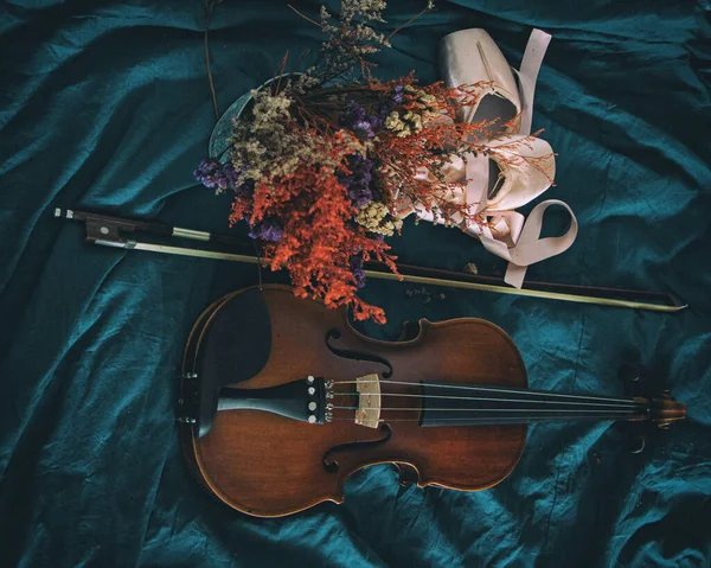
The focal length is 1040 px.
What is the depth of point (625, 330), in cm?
122.0
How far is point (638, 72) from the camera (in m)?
1.214
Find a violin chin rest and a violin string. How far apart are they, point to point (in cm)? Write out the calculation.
Violin chin rest: at (231, 351), depth ~ 97.4 cm
Violin string: at (492, 420), depth ~ 105.5 cm
Gap in the image plane ~ 26.7 cm
Depth gap = 105.5 - 97.4 = 8.1 cm
Straight-line distance = sqrt(gap in the image plane**2 + depth gap**2) = sqrt(26.7**2 + 8.1**2) = 27.9 cm
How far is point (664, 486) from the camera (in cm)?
120.4
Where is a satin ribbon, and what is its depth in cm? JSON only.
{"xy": [507, 222], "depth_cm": 114.9}
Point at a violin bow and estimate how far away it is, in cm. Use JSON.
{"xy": [377, 269], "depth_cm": 109.1}
